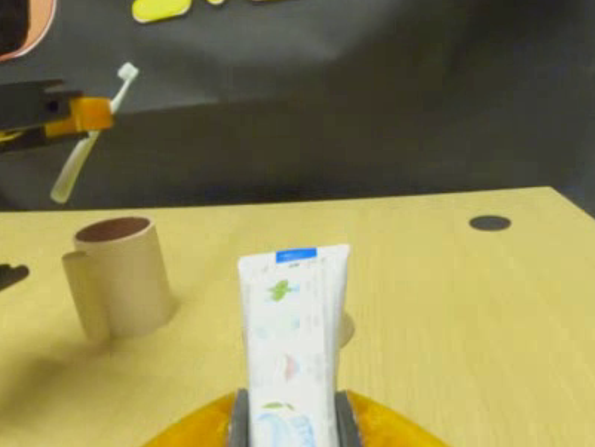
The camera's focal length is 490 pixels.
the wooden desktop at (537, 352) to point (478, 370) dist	5 cm
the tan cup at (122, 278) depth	37 cm
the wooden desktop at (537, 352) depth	30 cm
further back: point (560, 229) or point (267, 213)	point (267, 213)
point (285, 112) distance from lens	70 cm
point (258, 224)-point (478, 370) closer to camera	point (478, 370)
